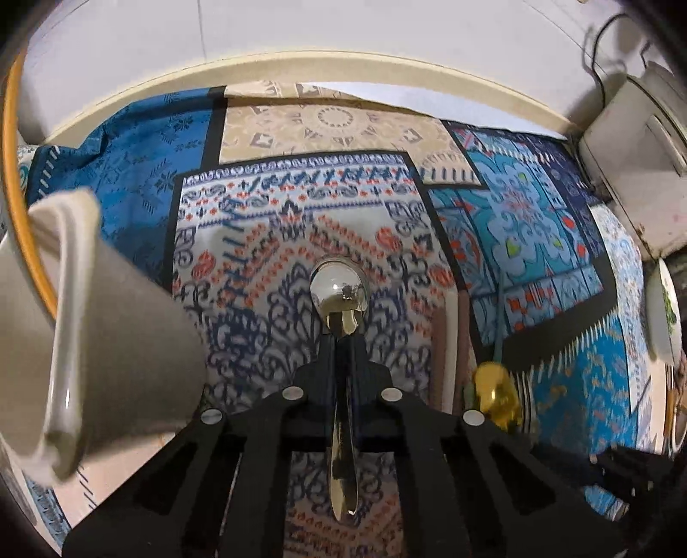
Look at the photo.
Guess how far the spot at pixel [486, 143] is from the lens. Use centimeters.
21.8cm.
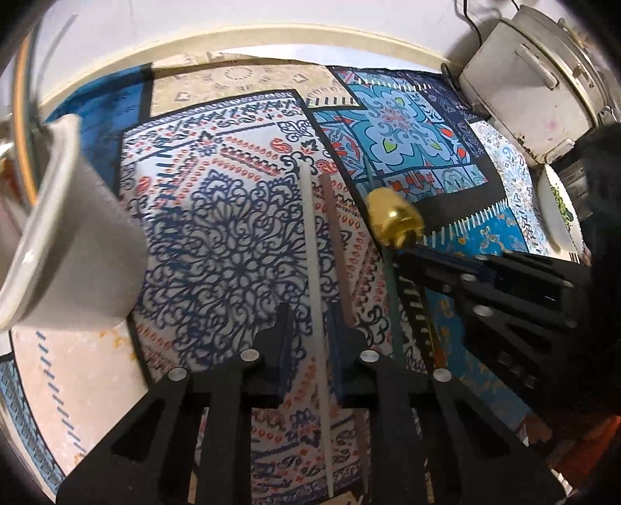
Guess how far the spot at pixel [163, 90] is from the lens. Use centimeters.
17.1cm.
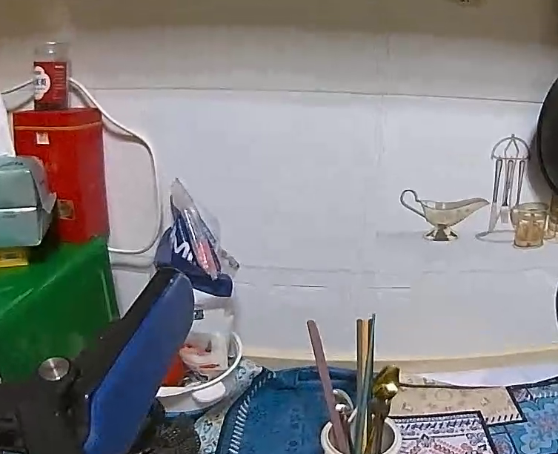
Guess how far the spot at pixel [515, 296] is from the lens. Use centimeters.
67.6cm.
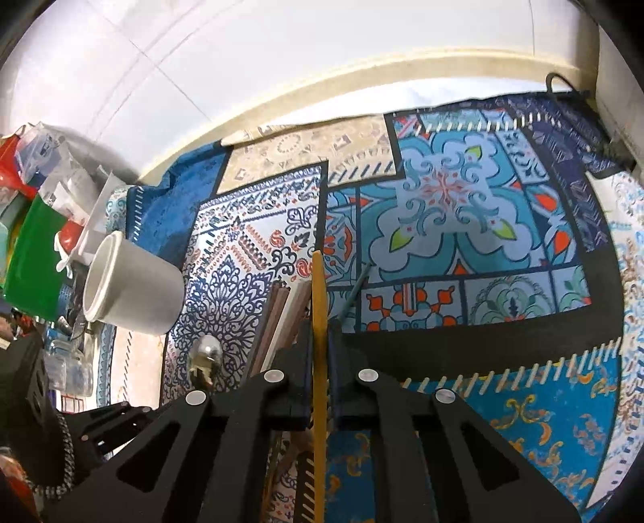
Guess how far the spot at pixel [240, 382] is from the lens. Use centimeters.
16.8cm.
